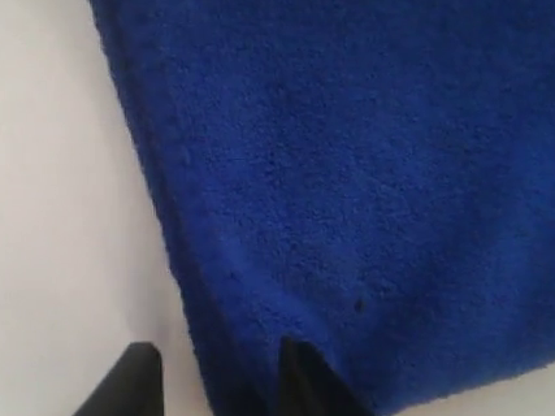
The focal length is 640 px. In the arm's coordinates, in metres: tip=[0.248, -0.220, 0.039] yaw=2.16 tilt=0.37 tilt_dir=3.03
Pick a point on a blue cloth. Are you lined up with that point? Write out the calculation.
Blue cloth: at (378, 122)
Spot straight below the gripper: (206, 371)
Gap right in the picture: about 0.035 m
Gap up in the picture: about 0.051 m
Picture right, in the arm's axes = (cos(yaw), sin(yaw)) = (cos(2.16), sin(2.16)) = (-0.556, 0.831)
Picture up, in the arm's axes = (-sin(yaw), cos(yaw)) = (-0.831, -0.556)
Move = gap right * picture right + gap up * picture up = 0.035 * (-0.556, 0.831) + 0.051 * (-0.831, -0.556) = (-0.062, 0.001) m
Goal = tip + move = (0.248, -0.220) + (-0.062, 0.001) = (0.186, -0.219) m
Length of the move = sqrt((-0.062)^2 + 0.001^2) = 0.062 m
Lined up (within 0.02 m)? 0.062 >= 0.02, so no
